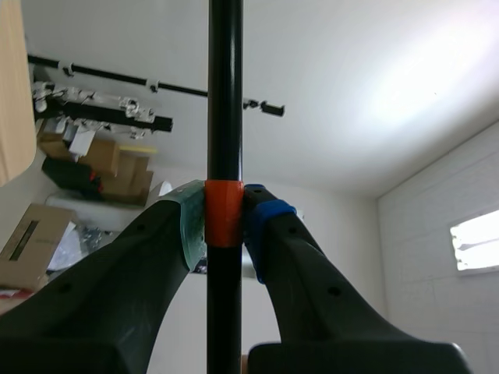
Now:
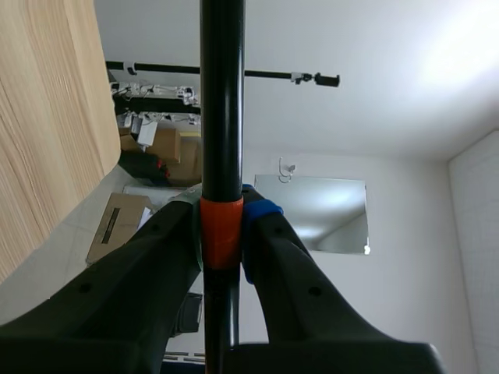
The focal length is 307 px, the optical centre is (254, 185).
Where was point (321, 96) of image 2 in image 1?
[266, 123]
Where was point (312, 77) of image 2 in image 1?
[258, 104]
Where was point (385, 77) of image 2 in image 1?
[327, 115]
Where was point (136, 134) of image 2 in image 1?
[68, 141]
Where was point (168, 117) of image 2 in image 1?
[108, 127]
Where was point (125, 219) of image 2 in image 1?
[43, 233]
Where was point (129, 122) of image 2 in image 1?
[61, 128]
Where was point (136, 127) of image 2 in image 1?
[69, 134]
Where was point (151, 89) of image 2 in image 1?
[91, 96]
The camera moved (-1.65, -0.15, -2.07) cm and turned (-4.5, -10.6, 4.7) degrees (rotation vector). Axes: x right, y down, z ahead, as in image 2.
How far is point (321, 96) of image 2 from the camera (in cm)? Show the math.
Same point in image 1: (266, 123)
Lens distortion: small
With the camera's turn undone = (266, 123) rotated by (4.5, 10.6, -4.7) degrees = (318, 92)
Disparity in y = 92 - 96 = -4 px, too small to triangulate
Depth by eye ~ 187.5 cm
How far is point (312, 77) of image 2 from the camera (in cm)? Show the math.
Same point in image 1: (258, 104)
Lens distortion: small
With the camera's turn undone = (258, 104) rotated by (4.5, 10.6, -4.7) degrees = (308, 73)
Disparity in x = 308 - 312 = -4 px, too small to triangulate
Depth by eye ~ 96.6 cm
